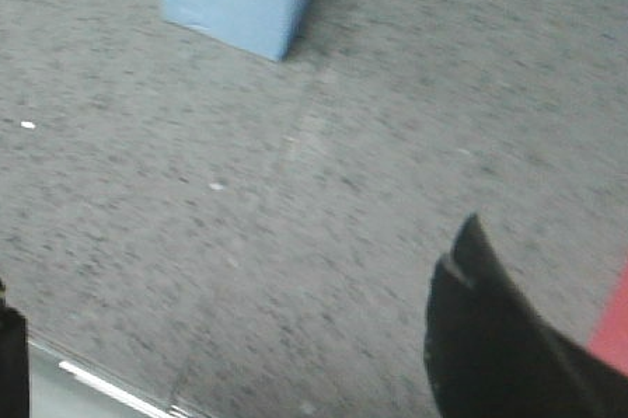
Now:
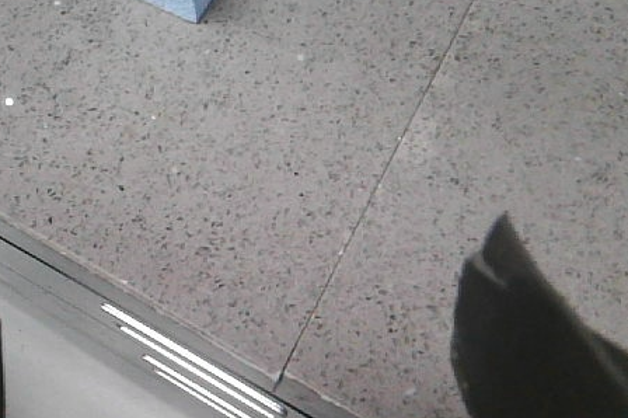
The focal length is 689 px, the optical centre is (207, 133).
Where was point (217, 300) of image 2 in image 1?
[101, 323]
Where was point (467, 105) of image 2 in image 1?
[354, 100]
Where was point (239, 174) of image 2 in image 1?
[122, 183]
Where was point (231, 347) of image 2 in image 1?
[118, 371]
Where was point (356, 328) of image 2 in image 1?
[250, 344]
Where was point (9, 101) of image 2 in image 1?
out of view
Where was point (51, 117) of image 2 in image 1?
out of view
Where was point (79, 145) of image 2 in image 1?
out of view
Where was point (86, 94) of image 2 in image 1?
out of view
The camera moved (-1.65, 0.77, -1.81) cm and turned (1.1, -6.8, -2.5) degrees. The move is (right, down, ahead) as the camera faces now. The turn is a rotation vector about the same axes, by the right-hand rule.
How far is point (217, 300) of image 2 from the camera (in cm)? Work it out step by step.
Match in image 1: (101, 323)
Lens distortion: small
Without the rotation = (101, 323) rotated by (-1.1, 6.8, 2.5) degrees = (175, 332)
Disparity in x = 175 - 217 = -42 px
Pixels from centre = 175 - 207 = -32 px
Depth = (focal length * move right - pixels from centre * move ahead) / disparity = (689 * (-1.65) - (-32) * (-1.81)) / (-42) = (-1136.85 - 57.92) / (-42) = -1194.77 / (-42) = 28.4 cm
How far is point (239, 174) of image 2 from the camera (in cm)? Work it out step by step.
Match in image 1: (122, 183)
Lens distortion: small
Without the rotation = (122, 183) rotated by (-1.1, 6.8, 2.5) degrees = (202, 194)
Disparity in x = 202 - 239 = -37 px
Pixels from centre = 202 - 207 = -5 px
Depth = (focal length * move right - pixels from centre * move ahead) / disparity = (689 * (-1.65) - (-5) * (-1.81)) / (-37) = (-1136.85 - 9.05) / (-37) = -1145.9 / (-37) = 31.0 cm
